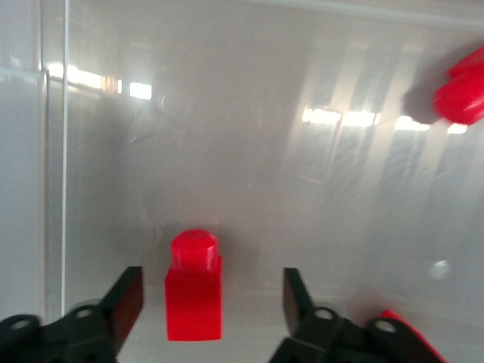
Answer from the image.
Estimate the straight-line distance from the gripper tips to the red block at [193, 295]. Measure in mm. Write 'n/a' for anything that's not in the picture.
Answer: roughly 10 millimeters
